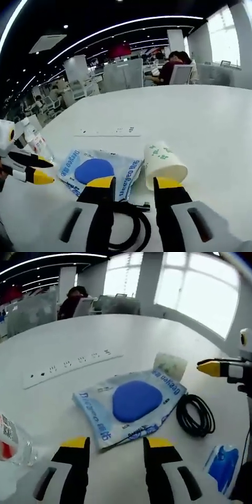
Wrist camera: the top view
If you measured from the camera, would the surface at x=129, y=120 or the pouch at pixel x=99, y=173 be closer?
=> I'd say the pouch at pixel x=99, y=173.
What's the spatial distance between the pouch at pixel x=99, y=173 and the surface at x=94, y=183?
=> I'd say 16 cm.
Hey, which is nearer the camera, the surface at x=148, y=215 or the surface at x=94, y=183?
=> It's the surface at x=94, y=183.
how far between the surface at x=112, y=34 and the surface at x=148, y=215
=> I'd say 580 cm.
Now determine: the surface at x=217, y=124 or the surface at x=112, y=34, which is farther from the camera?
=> The surface at x=112, y=34, I'd say.
